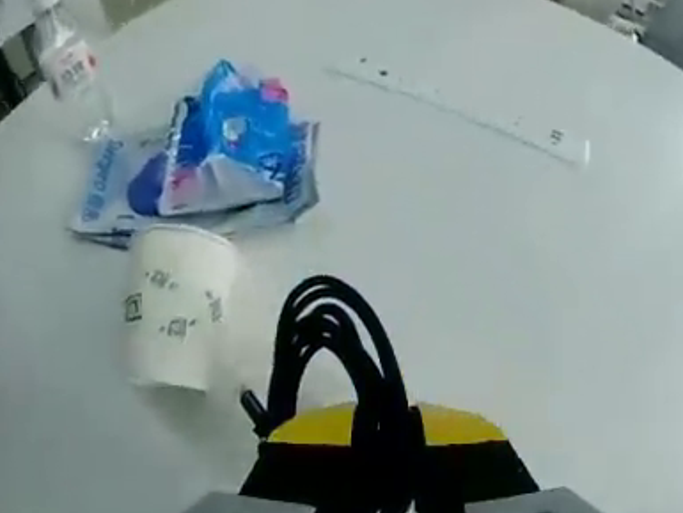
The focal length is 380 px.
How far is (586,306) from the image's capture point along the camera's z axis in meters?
0.231

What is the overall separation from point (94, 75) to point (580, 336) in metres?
0.484

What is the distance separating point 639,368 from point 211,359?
11.29 inches

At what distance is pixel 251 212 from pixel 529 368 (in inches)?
8.54

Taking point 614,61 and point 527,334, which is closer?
point 527,334

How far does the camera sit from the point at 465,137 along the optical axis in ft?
1.060

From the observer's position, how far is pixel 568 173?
0.303 m

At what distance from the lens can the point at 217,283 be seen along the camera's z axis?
0.635ft

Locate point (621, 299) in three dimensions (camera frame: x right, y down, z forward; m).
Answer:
(0.218, 0.036, 0.233)

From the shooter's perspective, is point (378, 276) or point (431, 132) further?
point (431, 132)

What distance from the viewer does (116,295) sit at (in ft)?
0.781

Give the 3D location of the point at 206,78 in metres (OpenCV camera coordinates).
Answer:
(-0.115, -0.144, 0.273)

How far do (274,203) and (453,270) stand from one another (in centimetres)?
13.4

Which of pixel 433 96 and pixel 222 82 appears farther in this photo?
pixel 433 96

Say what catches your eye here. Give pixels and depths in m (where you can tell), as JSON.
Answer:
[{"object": "blue packets", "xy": [211, 157], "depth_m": 0.225}, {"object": "black coiled cable", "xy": [345, 355]}, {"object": "white round table", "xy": [664, 286], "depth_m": 0.237}, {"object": "bottle", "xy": [70, 57]}, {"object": "paper cup", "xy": [180, 306], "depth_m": 0.177}]

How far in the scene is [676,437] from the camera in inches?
6.67

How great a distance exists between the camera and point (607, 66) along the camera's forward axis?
444 millimetres

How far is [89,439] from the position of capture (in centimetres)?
18.4
